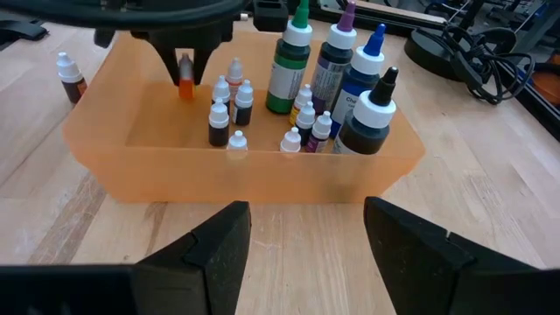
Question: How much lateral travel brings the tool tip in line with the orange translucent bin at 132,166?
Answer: 10.7 centimetres to the left

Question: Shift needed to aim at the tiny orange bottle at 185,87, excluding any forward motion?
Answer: 11.0 centimetres to the left; 2.3 centimetres up

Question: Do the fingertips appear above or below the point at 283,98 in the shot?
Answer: below

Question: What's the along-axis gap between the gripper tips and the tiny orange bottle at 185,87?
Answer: 20.6 centimetres

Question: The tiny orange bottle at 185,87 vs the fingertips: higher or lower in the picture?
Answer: higher

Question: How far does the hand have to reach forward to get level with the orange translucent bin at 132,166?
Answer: 7.4 centimetres

